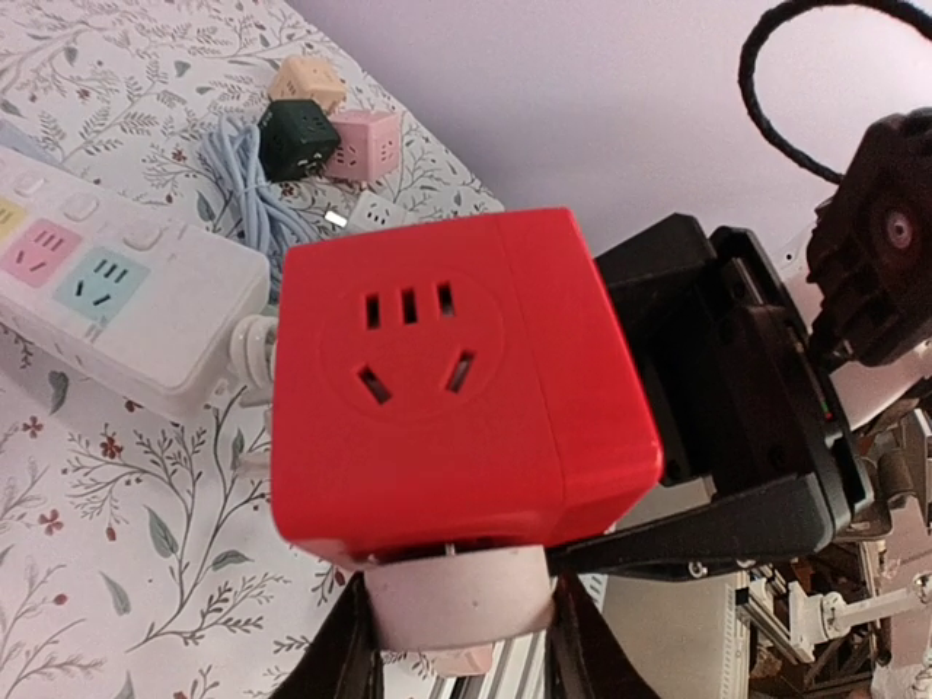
To aim the TCP right at the white power strip at (x=127, y=291), is that up or down in the image?
Answer:
up
L/R offset to the white power strip at (x=127, y=291) from the tips? Answer in centimetres.
Answer:
13.7 centimetres left
How much more must the gripper move forward for its fingers to be level with the white power strip at (x=127, y=291)? Answer in centimetres.
Answer:
about 10.1 centimetres
